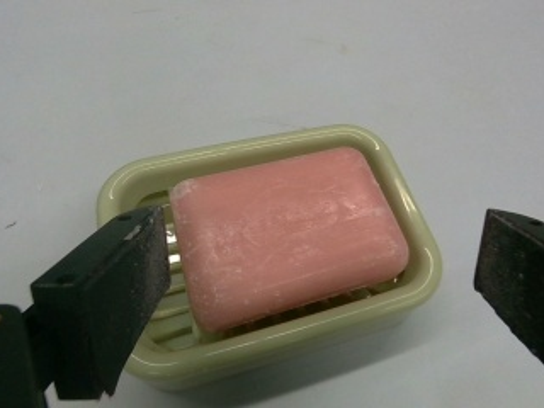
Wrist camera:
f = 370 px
What's the range from the camera to the surface at (235, 318)? Answer in a sentence.

The distance between the lens and the surface at (235, 318) is 0.118m.

What is the distance between the camera and the pink soap bar located at (286, 233)? Answer in a sentence.

The estimated depth of the pink soap bar located at (286, 233) from the camera is 0.124m.

Find the depth of the pale green soap dish located at (413, 208). Answer in a sentence.

The picture puts the pale green soap dish located at (413, 208) at a depth of 0.146m.

Measure how far the pale green soap dish located at (413, 208) and the pink soap bar located at (286, 233) are from each other. Answer in a sentence.

The distance from the pale green soap dish located at (413, 208) to the pink soap bar located at (286, 233) is 0.058m.

Distance of the surface at (228, 194) from the lens? Answer in a sentence.

The camera sees the surface at (228, 194) at a depth of 0.128m.

